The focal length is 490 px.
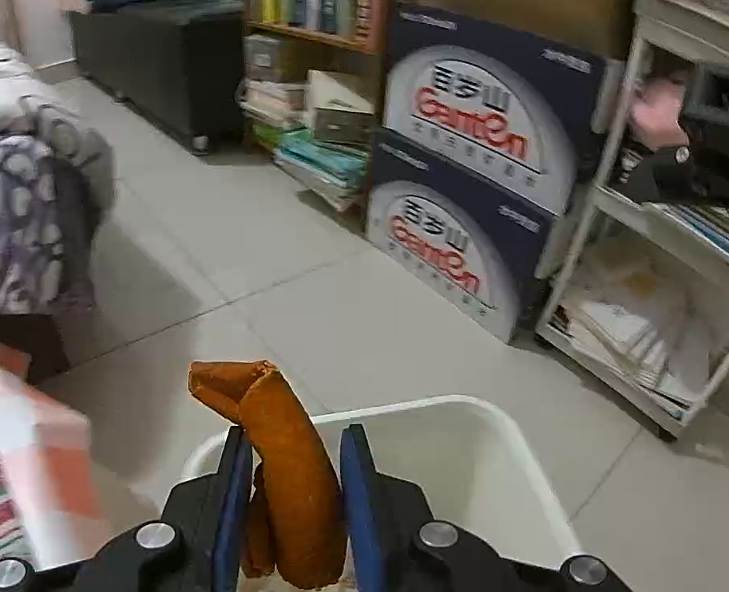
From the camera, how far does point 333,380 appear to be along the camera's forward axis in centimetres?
69.3

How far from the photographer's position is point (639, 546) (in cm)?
52.5

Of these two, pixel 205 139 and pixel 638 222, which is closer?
pixel 638 222

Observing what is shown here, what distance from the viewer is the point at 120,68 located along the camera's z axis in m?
1.409

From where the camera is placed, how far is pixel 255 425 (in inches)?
4.19

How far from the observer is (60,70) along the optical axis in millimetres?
1893

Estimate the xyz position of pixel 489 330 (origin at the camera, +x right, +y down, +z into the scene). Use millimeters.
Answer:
(212, 57, 814)

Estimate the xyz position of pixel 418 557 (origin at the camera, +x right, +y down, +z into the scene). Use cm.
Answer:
(1.0, 4.4, 7.5)

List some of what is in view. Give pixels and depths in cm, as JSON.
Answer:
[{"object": "orange-brown peel", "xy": [295, 481], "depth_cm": 10.2}, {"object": "white trash bin", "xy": [473, 425], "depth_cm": 34.3}]

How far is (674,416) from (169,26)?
133.0 cm

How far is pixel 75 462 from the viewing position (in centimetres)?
27.9

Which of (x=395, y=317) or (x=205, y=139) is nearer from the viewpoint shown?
(x=395, y=317)

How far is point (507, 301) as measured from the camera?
76.5 cm

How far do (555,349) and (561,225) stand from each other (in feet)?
0.791

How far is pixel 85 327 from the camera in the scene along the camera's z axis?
0.704 m

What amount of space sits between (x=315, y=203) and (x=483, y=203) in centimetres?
46.1

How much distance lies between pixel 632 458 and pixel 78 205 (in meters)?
0.855

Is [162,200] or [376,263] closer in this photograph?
[376,263]
